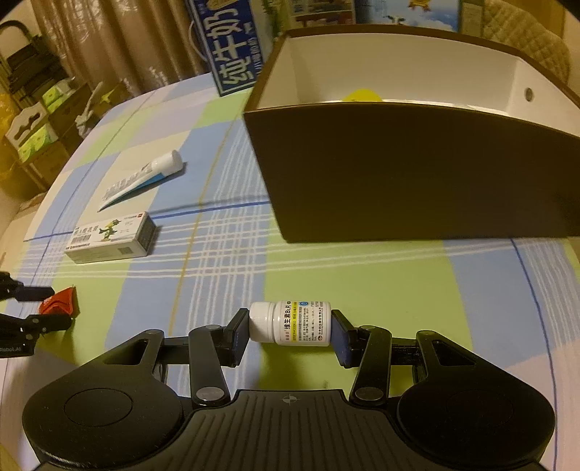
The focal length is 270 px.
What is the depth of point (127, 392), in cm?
5.1
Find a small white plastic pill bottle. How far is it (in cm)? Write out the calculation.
Location: (285, 322)
Edges: (289, 345), (290, 300)
Span in pixels = √((290 - 289)² + (345 - 300)²) = 45 px
Real span ≈ 2.3 cm
Depth = focal length · real span / span in pixels = 270 · 2.3 / 45 = 13.8 cm
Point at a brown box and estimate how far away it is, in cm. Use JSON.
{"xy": [468, 146], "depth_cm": 12.2}
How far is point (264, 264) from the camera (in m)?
0.220
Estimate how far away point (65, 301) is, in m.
0.216
